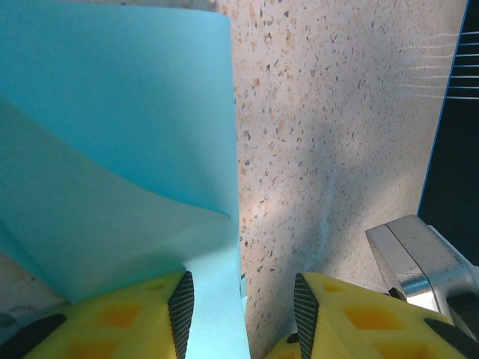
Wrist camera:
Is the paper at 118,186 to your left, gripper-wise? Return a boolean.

True

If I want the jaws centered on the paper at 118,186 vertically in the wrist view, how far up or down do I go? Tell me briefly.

Looks like 1.6 inches up.

